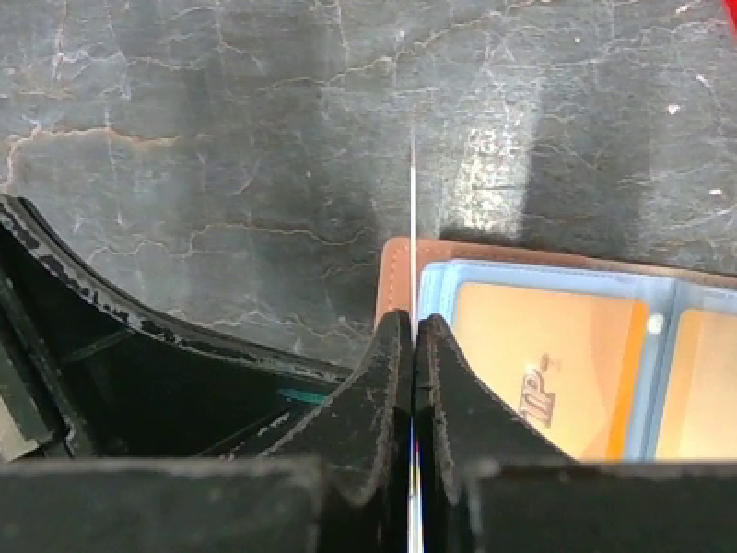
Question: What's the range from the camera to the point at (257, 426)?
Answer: 18.7 cm

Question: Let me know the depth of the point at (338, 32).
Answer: 23.3 cm

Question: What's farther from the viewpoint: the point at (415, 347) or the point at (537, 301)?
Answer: The point at (537, 301)

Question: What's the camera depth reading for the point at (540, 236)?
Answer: 21.5 cm

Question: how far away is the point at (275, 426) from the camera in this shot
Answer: 19.0 cm

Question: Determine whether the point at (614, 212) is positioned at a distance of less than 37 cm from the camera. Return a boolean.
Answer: True

